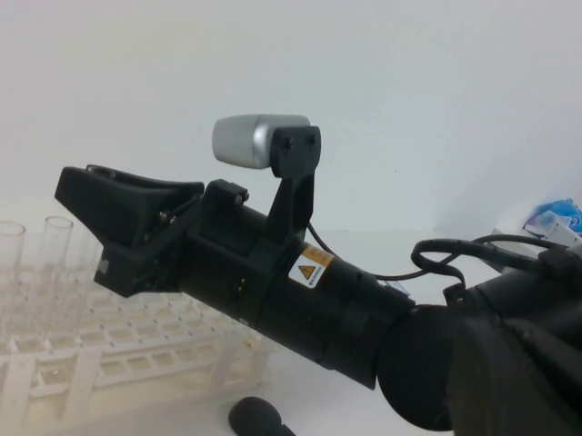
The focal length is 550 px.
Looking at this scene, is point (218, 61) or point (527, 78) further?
point (527, 78)

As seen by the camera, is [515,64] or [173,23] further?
[515,64]

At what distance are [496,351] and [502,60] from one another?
677 millimetres

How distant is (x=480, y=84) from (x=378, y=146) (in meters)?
0.158

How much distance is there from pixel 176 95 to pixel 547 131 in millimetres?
569

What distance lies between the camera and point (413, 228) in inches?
29.91

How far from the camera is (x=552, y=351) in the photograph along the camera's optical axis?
97 millimetres

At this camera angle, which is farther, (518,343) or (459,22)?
(459,22)

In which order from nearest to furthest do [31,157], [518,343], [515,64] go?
[518,343]
[31,157]
[515,64]

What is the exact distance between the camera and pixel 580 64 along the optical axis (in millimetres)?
774

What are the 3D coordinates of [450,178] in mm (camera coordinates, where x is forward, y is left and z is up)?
(750, -224, 64)

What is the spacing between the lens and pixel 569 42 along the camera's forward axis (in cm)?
74.1

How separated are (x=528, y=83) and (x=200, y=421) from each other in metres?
0.608

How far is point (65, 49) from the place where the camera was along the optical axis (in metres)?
0.444

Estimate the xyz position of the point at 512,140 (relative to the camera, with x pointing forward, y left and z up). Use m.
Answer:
(0.776, -0.317, 0.119)

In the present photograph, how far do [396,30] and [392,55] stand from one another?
0.086ft

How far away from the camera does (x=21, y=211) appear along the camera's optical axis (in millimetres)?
488

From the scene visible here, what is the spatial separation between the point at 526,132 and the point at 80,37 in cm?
60.6

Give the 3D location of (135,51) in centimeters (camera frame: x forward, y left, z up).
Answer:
(47.0, 12.7, 14.8)

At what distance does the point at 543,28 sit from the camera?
2.302 feet

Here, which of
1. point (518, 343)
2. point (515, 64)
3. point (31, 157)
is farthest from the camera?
point (515, 64)

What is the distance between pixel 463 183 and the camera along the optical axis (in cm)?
77.0

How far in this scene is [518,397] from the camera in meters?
0.080
